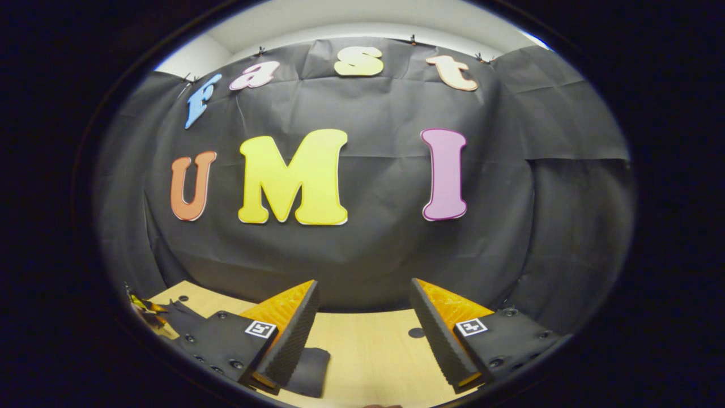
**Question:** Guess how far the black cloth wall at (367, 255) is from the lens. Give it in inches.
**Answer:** Around 21.9 inches.

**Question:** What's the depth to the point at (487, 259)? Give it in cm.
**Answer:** Around 59.6 centimetres.

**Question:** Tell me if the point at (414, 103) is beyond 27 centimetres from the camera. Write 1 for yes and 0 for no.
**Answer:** 1

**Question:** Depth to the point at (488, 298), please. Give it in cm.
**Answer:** Around 61.8 centimetres.

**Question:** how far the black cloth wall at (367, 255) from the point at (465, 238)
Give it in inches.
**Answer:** Around 14.5 inches.

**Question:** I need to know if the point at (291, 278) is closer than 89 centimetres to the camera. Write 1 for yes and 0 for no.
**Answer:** 1

